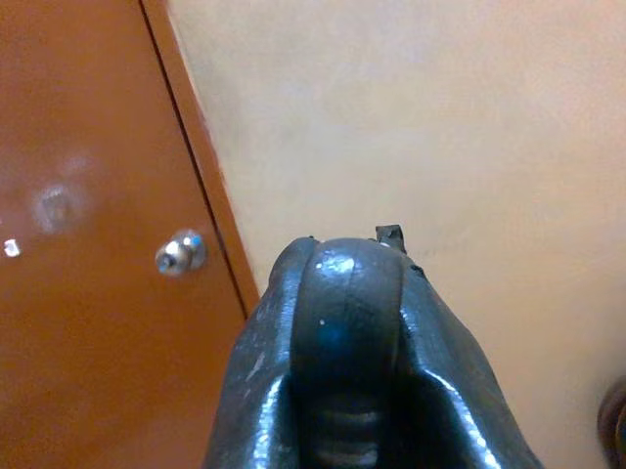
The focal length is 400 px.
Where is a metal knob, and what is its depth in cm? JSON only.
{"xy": [182, 252], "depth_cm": 58.4}
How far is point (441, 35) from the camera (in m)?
0.443
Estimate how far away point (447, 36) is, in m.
0.442
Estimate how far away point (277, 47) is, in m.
0.488
